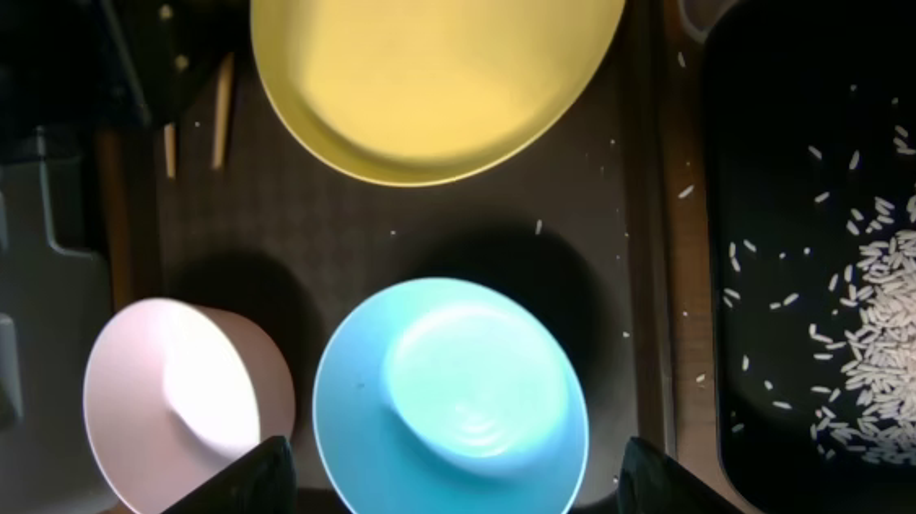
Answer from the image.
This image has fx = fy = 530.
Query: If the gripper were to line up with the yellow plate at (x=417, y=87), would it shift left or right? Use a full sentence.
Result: Compared with the jaws, the yellow plate is off to the left.
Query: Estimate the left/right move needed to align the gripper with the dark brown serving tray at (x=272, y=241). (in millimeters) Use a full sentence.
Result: Lining my fingers up with the dark brown serving tray at (x=272, y=241) takes a sideways move of 101mm to the left.
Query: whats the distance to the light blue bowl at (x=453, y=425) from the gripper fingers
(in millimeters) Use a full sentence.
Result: Measured from the fingertips, the light blue bowl is 171mm away.
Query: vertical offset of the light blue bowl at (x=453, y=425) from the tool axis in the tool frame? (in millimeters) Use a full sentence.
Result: The TCP, moving up or down in the gripper's own frame to center on the light blue bowl at (x=453, y=425), needs to go 99mm down.
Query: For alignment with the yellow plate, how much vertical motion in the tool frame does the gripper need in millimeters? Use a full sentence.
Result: Seen from the wrist camera, the yellow plate sits off the gripper axis vertically, at 55mm up.
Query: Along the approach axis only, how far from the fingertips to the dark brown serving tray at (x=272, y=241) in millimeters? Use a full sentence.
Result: The dark brown serving tray at (x=272, y=241) lies ahead of the gripper tips, along the gripper axis, by 207mm.
